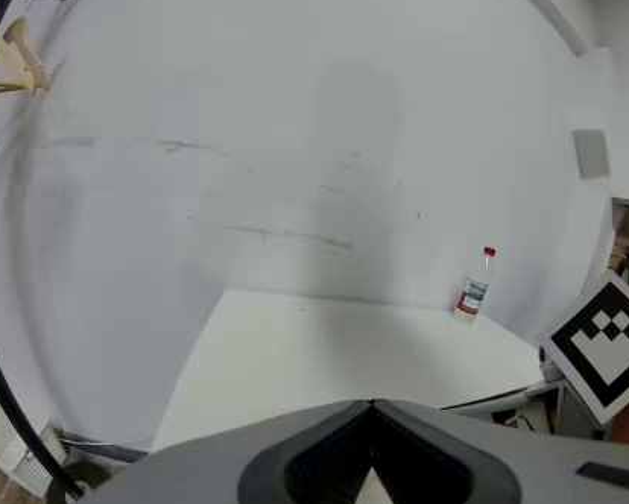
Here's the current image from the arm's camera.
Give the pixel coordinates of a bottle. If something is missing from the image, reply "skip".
x=474, y=284
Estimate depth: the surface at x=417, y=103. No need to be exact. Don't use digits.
fifty centimetres
